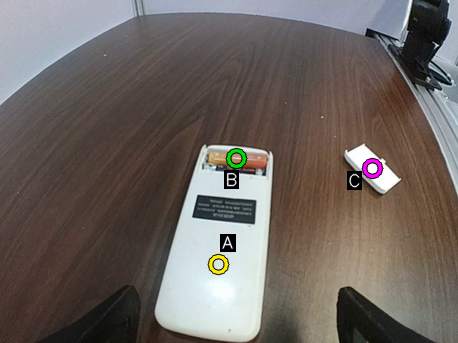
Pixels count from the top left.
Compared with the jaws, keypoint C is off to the right.
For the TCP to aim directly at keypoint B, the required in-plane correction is 1mm to the left and 28mm up.
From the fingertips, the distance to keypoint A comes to 30mm.
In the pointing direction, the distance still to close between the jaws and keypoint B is 102mm.
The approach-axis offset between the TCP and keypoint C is 110mm.
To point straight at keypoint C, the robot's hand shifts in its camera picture up.
